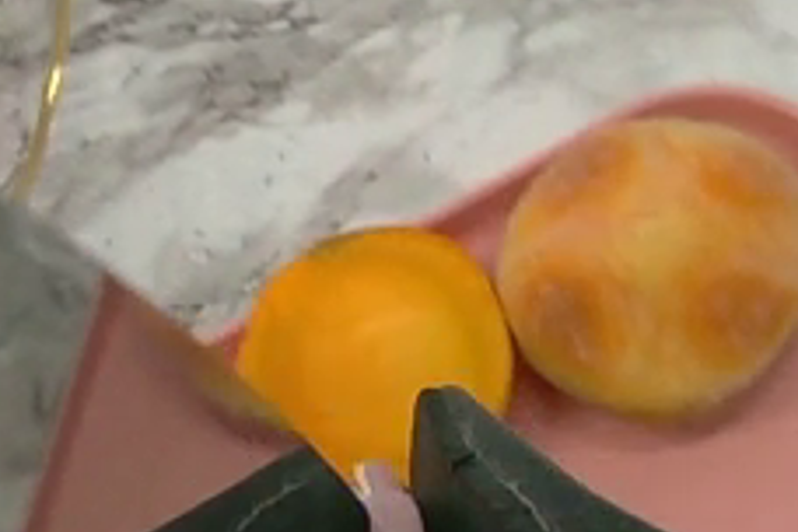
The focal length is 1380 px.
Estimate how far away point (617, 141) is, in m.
0.30
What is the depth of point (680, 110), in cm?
32.4
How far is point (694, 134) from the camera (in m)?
0.29
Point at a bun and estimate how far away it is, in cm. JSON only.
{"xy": [666, 236], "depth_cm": 28.2}
